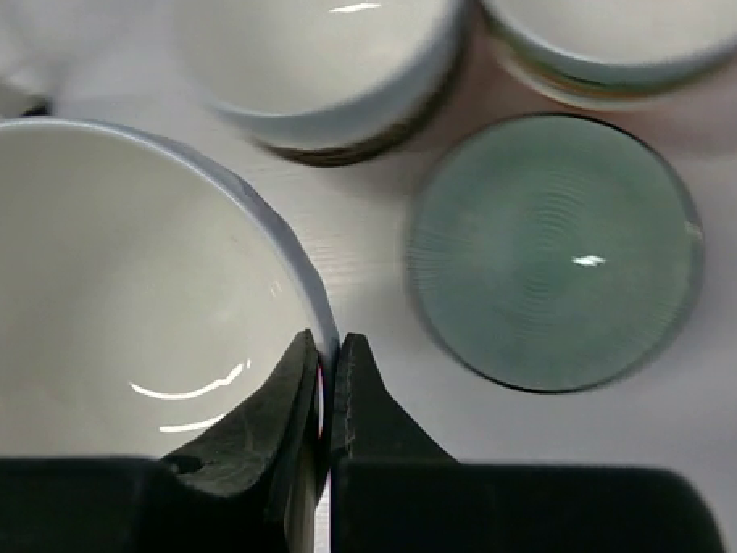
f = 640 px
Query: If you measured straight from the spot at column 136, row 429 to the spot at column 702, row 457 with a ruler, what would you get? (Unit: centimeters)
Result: 24.5 cm.
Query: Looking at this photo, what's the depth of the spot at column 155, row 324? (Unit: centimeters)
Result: 17.2 cm.
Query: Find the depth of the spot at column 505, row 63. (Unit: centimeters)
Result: 25.2 cm.
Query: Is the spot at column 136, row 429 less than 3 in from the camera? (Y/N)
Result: N.
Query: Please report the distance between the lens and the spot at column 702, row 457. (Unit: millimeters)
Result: 287 mm.
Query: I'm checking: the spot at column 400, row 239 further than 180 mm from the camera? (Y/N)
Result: Y.
